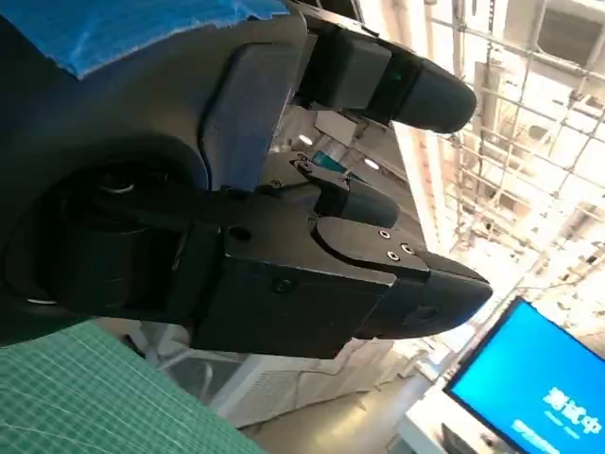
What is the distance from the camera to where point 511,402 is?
96.2cm

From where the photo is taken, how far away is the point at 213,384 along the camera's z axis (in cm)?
143.9

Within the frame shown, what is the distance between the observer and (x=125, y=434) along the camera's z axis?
1.047 ft

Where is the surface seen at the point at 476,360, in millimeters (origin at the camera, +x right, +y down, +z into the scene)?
(467, 349, 978)

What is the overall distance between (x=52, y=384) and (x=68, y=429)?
0.146 ft

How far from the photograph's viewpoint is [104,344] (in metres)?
0.40

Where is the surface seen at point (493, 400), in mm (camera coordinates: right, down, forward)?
(505, 448, 962)

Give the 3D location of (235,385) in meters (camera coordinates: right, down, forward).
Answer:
(-0.253, 0.603, 1.429)

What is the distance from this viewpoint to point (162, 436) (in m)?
0.35

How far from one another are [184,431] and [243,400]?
123.1cm

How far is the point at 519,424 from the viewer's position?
3.128 ft

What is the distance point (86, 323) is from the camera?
0.41 metres

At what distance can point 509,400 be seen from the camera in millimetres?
963

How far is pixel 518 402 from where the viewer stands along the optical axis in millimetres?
962

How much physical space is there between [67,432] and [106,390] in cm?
6.7
